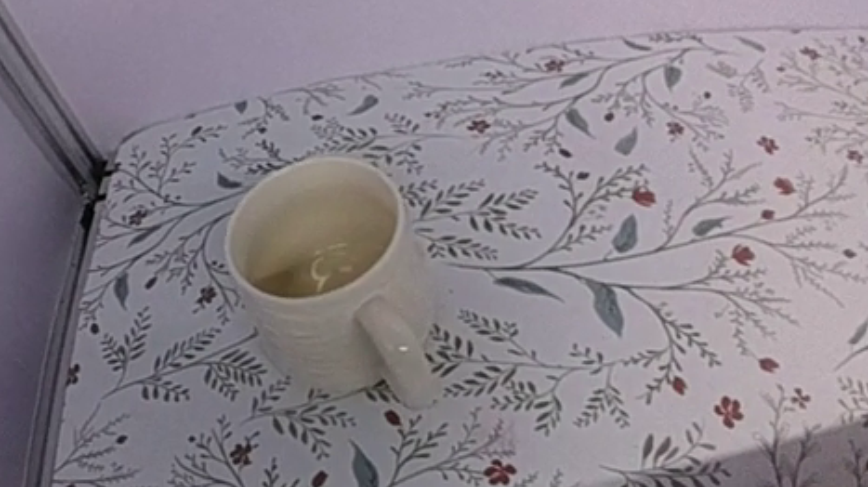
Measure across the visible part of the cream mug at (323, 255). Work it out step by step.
True size ≈ 12.2 cm
Endpoints: (288, 166), (374, 381)
Apparent size = √((374 − 288)² + (381 − 166)²) = 232 px
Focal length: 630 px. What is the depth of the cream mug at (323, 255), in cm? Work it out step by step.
Depth = focal length × true size ÷ apparent size = 630 × 12.2 ÷ 232 = 33.1 cm
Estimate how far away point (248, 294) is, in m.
0.290
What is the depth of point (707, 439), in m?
0.286
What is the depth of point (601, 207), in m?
0.373
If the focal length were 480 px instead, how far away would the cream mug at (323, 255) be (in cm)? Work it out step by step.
Depth = focal length × true size ÷ apparent size = 480 × 12.2 ÷ 232 = 25.2 cm
